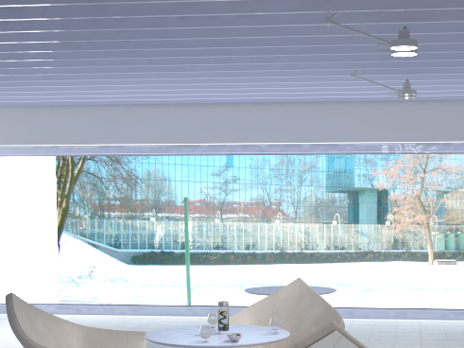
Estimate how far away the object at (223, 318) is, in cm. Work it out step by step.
Edges: (223, 300), (223, 332)
Physical span ≈ 18.3 cm
Apparent span = 332 - 300 = 32 px
Focal length ≈ 840 px
Depth = focal length · physical span / apparent span = 840 · 18.3 / 32 = 480.4 cm
